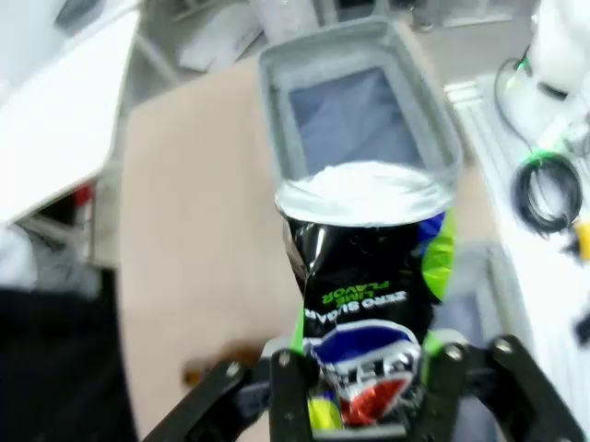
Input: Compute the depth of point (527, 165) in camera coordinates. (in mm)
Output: about 500 mm
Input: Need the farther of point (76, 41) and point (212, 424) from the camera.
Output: point (76, 41)
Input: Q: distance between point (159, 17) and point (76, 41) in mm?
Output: about 1432 mm
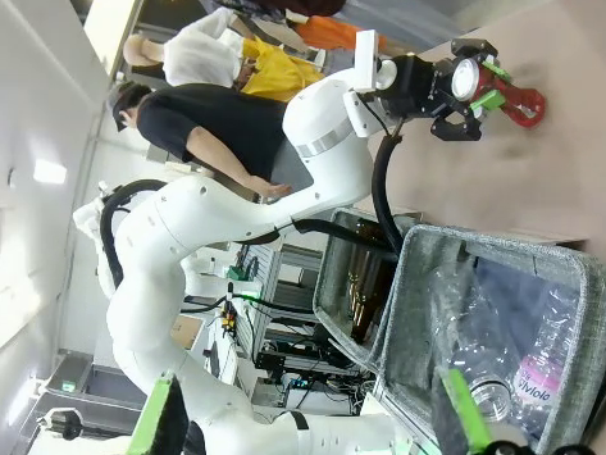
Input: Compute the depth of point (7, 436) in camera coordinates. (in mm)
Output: about 3384 mm
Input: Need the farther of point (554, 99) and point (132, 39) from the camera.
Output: point (132, 39)
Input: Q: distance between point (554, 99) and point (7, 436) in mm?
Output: about 4696 mm
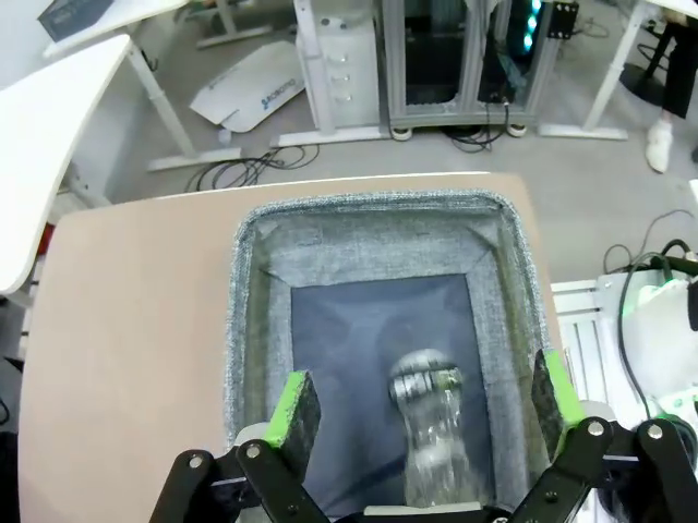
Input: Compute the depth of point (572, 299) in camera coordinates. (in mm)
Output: about 476 mm
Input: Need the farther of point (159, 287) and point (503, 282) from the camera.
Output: point (159, 287)
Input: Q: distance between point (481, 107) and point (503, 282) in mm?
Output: about 1329 mm
